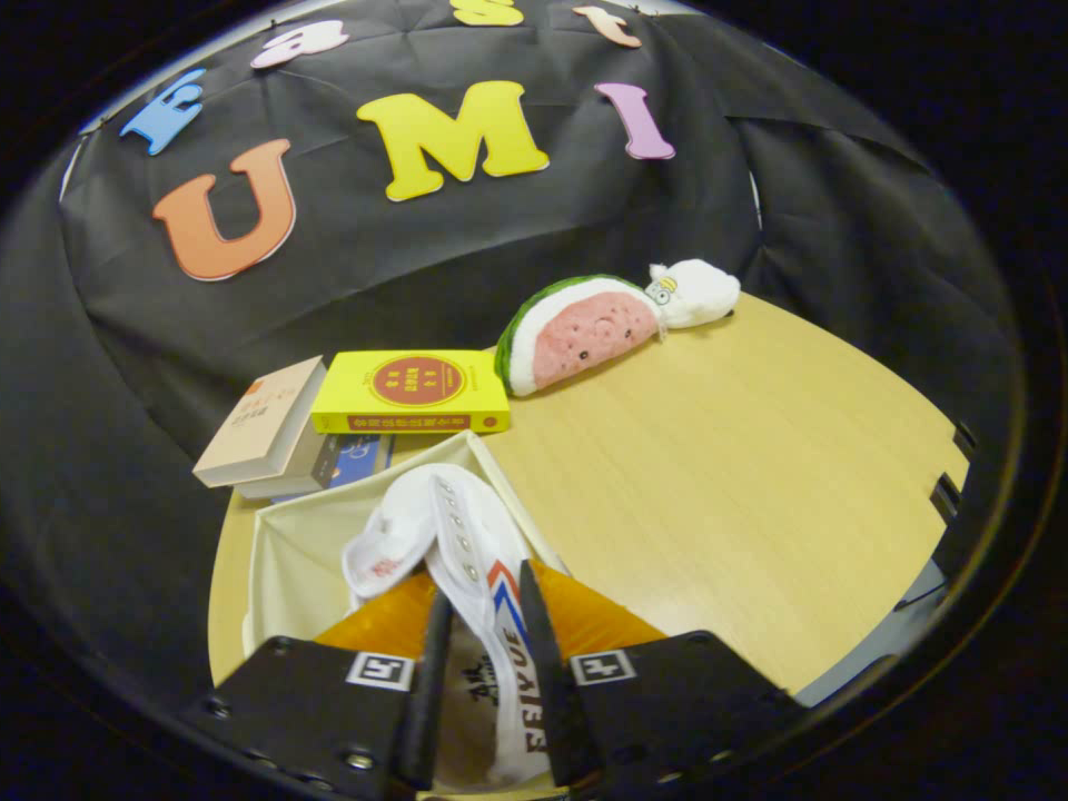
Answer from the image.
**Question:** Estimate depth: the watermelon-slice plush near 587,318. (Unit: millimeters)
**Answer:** 482

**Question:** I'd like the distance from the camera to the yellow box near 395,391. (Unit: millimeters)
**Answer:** 466

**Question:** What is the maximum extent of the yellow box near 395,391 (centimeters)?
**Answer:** 25.5

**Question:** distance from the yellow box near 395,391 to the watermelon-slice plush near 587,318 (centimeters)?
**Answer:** 29.0

